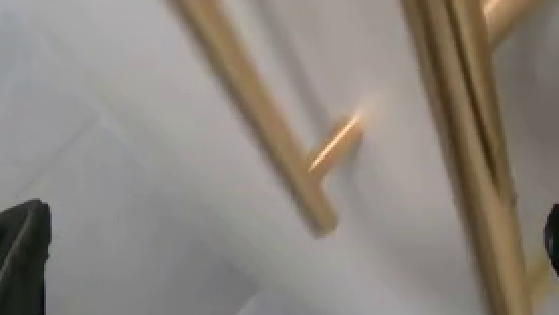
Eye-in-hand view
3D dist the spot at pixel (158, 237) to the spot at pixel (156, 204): 0.046 m
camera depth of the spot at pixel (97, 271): 0.696 m
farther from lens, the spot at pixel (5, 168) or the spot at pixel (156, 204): the spot at pixel (156, 204)
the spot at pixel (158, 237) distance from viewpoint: 0.735 m
